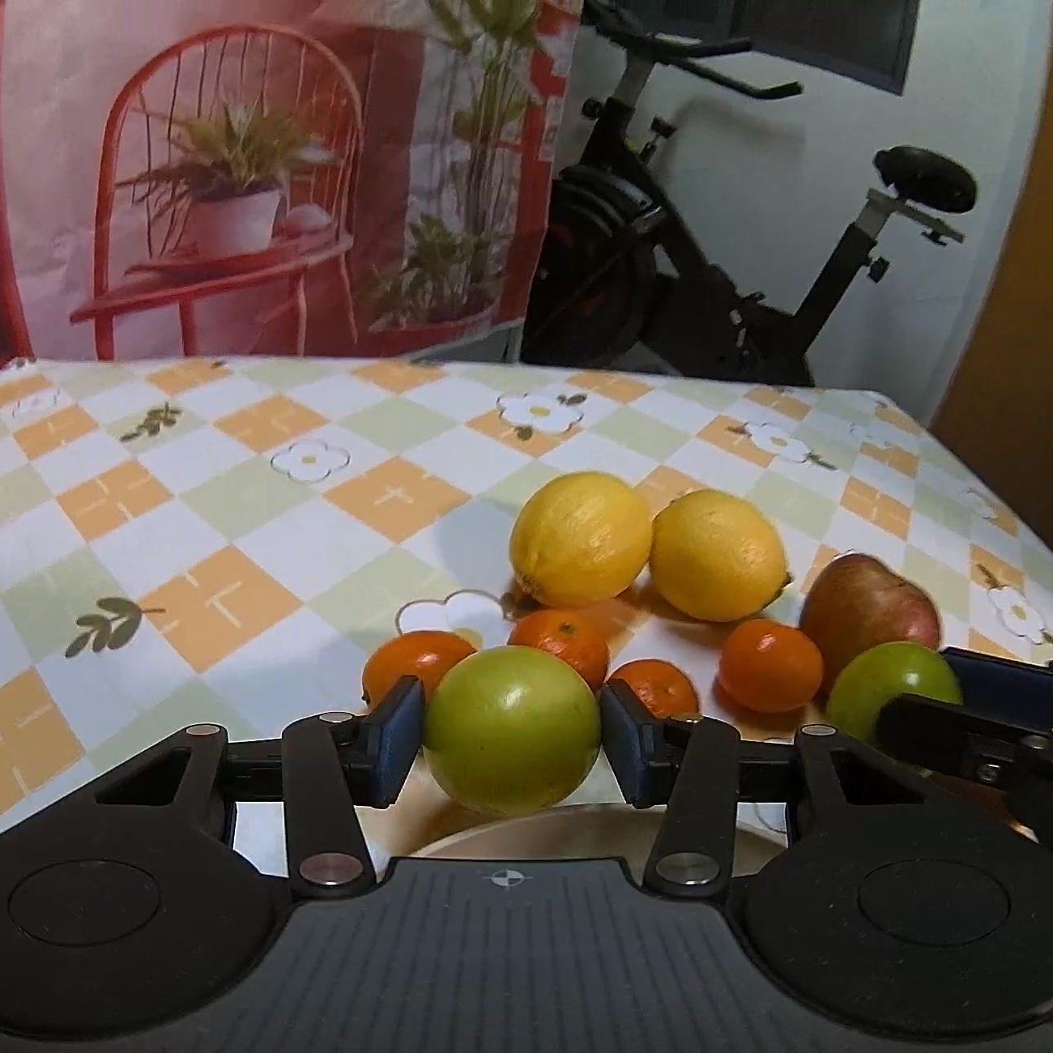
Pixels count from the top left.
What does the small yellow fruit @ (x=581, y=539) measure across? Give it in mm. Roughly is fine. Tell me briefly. Best guess: 62 mm.
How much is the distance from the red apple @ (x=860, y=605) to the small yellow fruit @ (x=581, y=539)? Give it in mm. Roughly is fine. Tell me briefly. ~116 mm
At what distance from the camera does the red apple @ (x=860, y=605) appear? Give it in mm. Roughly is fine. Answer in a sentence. It's about 210 mm away.
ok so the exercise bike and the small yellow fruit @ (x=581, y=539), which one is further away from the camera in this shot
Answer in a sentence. It's the exercise bike.
